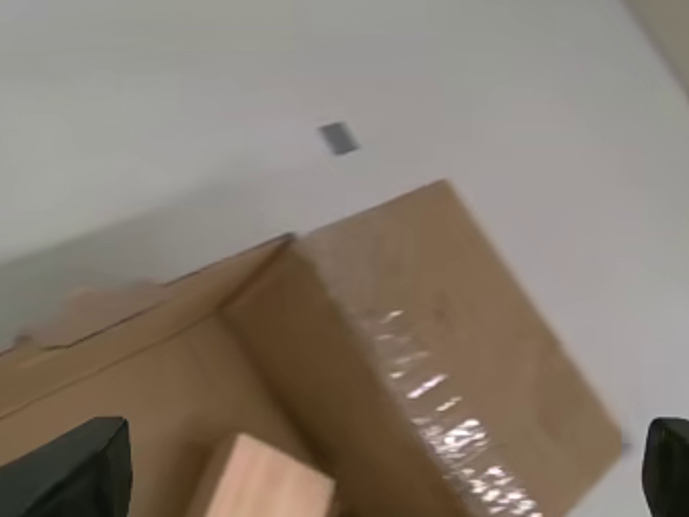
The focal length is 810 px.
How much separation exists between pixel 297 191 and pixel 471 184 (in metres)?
0.166

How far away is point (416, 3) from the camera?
72.1cm

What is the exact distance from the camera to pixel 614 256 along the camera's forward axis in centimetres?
71.1

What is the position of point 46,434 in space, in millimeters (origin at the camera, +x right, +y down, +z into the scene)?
(-152, 89, 395)

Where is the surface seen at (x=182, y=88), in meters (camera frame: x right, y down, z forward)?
(-0.109, -0.114, 0.545)

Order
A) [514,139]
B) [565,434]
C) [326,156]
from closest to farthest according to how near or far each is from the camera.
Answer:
[565,434], [326,156], [514,139]

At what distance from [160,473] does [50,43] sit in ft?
0.911

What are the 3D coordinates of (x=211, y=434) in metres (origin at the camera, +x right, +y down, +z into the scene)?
(-0.074, 0.098, 0.441)

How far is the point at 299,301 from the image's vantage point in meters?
0.411

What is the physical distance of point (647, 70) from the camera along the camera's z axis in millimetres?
883

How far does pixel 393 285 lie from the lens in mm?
387

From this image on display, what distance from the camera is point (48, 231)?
44.9 centimetres

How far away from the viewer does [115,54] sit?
527 millimetres

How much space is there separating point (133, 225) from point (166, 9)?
17.8cm

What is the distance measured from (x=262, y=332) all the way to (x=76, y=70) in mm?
209

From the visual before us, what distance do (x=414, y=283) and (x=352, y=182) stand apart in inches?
8.43

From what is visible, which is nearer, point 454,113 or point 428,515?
point 428,515

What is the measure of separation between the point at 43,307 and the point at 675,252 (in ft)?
1.906

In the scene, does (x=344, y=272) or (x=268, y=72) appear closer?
(x=344, y=272)

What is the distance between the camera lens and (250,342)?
466 millimetres

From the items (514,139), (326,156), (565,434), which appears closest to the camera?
(565,434)

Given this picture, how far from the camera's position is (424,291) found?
1.264ft
